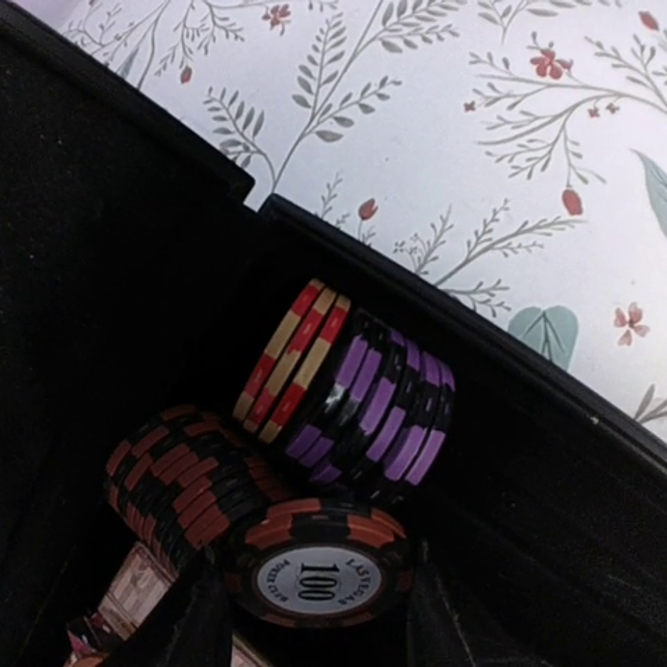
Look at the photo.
Q: How far away from the fingertips is the chip @ (317, 562), in inches? Just the number.
A: 0.4
